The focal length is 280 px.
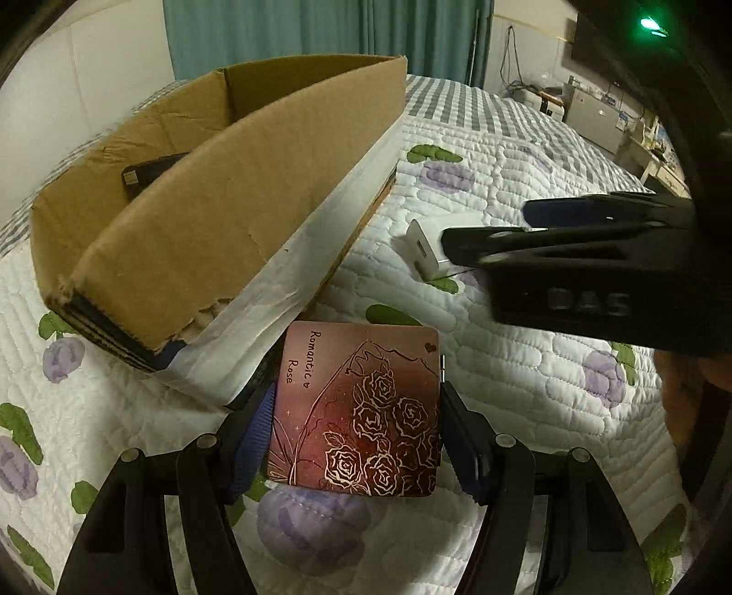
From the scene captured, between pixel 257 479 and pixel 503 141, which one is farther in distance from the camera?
pixel 503 141

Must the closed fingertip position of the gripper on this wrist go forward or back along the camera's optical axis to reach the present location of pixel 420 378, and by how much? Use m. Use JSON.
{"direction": "back", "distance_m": 0.022}

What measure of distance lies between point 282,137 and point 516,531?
0.121 meters

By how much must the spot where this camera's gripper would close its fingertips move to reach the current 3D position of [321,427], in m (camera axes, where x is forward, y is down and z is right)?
(-0.028, 0.009, -0.013)

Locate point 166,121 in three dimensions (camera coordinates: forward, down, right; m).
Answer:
(0.161, -0.168, -0.165)

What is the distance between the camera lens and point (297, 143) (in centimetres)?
7.9

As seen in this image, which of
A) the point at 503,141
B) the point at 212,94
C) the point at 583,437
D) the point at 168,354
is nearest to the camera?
the point at 168,354

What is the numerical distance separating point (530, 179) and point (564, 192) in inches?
1.87

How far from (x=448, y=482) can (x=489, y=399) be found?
0.180ft

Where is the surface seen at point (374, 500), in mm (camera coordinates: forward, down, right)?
(100, 78, 8)

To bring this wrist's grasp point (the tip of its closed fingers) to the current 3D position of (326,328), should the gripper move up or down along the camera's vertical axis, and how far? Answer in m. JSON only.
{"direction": "up", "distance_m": 0.029}

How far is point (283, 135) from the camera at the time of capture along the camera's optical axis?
7.1 cm

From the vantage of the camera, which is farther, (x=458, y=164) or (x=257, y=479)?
(x=458, y=164)

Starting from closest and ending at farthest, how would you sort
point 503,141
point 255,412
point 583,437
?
point 255,412 < point 583,437 < point 503,141

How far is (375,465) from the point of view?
0.095 metres

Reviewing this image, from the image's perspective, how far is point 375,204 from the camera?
18.9 cm

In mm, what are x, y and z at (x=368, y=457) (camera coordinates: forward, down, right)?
(97, 54, 5)

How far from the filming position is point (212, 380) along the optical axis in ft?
0.298

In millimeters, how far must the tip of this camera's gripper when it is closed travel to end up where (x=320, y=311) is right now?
52

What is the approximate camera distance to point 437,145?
0.235m

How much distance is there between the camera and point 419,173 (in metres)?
0.225

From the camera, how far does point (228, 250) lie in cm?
7.3

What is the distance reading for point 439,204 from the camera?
21.0cm

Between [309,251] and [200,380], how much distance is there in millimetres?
68

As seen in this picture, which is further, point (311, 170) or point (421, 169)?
point (421, 169)

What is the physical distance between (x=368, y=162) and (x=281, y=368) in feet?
0.377

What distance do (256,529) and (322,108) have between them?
6.61 inches
